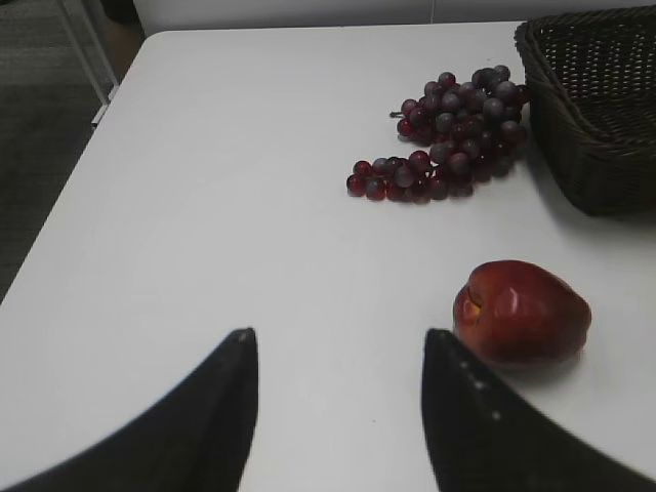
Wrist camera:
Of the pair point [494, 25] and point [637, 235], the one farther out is point [494, 25].
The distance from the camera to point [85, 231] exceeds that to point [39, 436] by 0.118 metres.
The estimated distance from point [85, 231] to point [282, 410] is 0.253 metres.
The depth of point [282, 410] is 0.342 metres.
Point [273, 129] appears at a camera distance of 0.535 metres.
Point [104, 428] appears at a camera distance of 0.341 metres.
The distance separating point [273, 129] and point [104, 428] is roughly 0.323 metres.
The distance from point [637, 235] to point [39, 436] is 0.473 metres.
